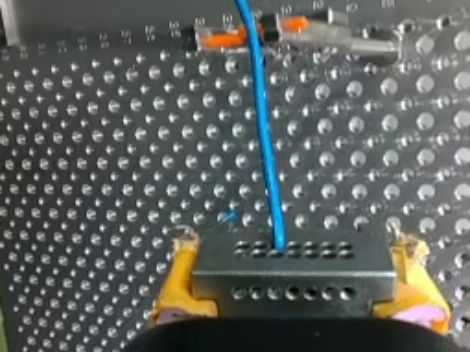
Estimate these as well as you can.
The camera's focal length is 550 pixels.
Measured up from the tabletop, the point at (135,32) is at 0 centimeters.
